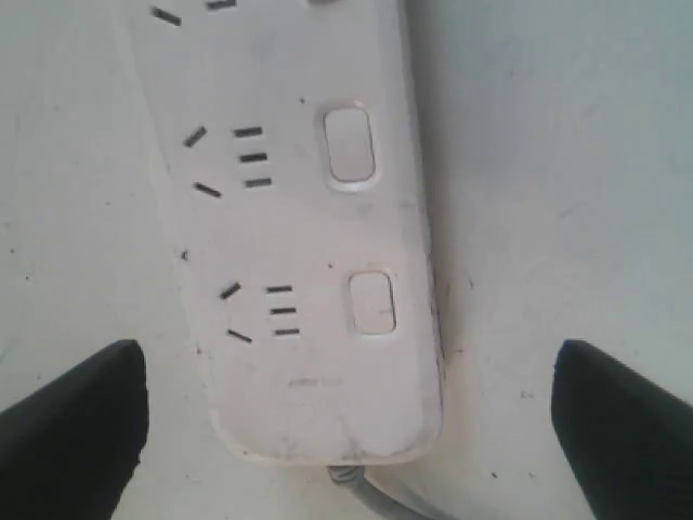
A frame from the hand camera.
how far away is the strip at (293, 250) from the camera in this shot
It's 5.4 inches away.
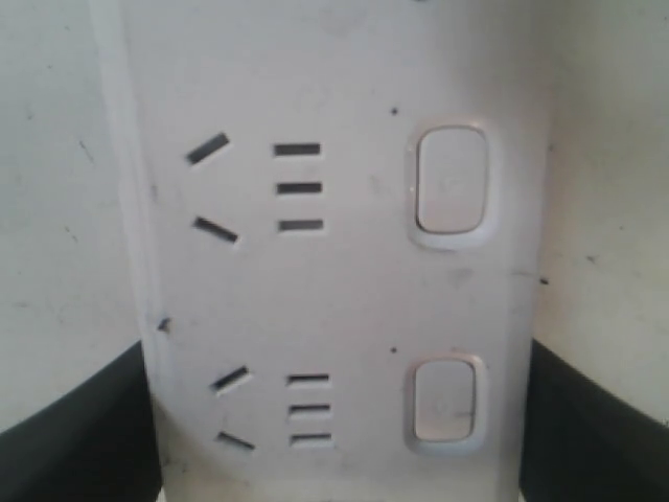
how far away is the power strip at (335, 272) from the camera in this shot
It's 3.0 inches away.
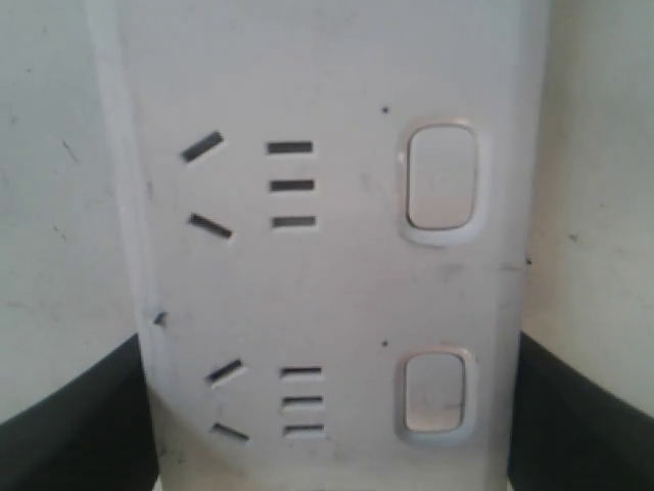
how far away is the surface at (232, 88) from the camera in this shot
It's 2.7 inches away.
